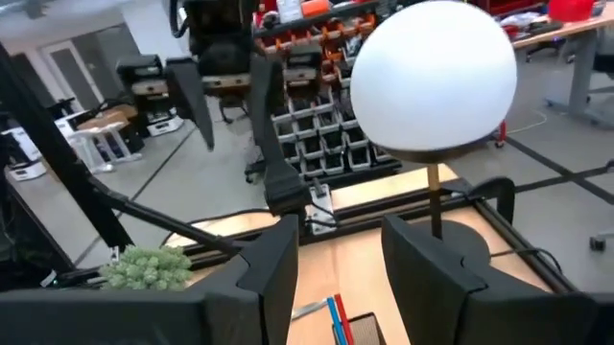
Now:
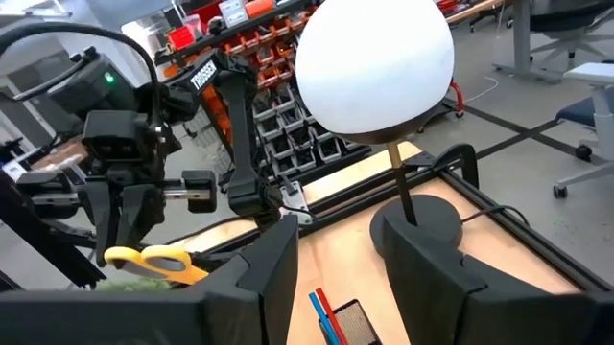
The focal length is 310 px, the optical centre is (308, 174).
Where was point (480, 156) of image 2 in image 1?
[515, 191]
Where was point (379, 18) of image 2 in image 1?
[446, 40]
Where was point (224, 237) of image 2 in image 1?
[246, 226]
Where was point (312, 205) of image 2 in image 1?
[338, 211]
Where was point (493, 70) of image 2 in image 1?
[544, 105]
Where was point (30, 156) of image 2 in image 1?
[78, 116]
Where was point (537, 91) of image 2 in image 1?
[589, 134]
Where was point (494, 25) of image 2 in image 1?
[553, 58]
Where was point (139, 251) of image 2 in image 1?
moved
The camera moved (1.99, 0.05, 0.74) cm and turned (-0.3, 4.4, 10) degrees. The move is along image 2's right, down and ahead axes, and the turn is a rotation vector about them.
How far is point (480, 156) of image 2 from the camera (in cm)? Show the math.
Same point in image 1: (515, 191)
Lens distortion: small
Corrected for the turn = (515, 191) rotated by (0.3, -4.4, -10) degrees = (482, 156)
Disparity in x = 482 - 480 = 2 px, too small to triangulate
Estimated depth: about 194.4 cm
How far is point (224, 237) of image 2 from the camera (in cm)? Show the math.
Same point in image 1: (246, 226)
Lens distortion: small
Corrected for the turn = (246, 226) rotated by (0.3, -4.4, -10) degrees = (231, 237)
Disparity in x = 231 - 224 = 7 px, too small to triangulate
Estimated depth: about 74.2 cm
